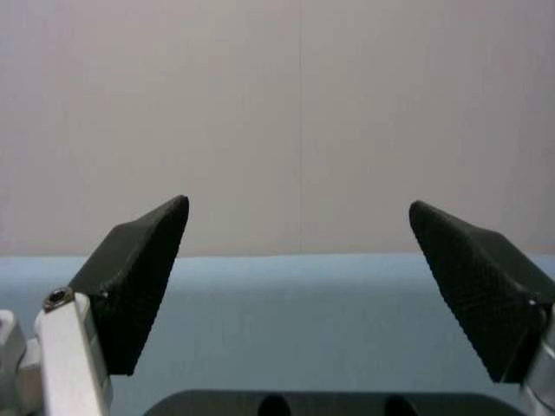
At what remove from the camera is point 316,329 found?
23.38 inches

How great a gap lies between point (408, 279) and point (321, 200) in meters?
0.23

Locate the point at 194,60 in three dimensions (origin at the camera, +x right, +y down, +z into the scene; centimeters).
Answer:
(-18.9, -26.3, 65.9)

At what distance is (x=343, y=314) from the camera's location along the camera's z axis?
593mm

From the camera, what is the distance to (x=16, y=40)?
2.114ft

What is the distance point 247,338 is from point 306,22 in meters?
0.55

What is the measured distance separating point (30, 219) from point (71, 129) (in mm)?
195

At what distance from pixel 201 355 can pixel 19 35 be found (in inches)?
27.05

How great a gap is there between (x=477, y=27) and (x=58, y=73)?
3.255 feet

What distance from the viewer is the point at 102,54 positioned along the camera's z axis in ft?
2.14

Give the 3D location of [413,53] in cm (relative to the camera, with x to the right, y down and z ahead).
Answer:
(32.9, -27.9, 66.4)

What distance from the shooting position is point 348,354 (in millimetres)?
595

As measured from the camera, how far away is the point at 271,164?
26.97 inches

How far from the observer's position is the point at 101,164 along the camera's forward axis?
674mm

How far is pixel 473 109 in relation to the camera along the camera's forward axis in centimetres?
67.7

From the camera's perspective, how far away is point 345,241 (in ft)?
2.31

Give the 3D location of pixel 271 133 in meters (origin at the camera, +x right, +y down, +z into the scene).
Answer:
(-0.008, -0.138, 0.678)

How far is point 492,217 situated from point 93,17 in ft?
3.37
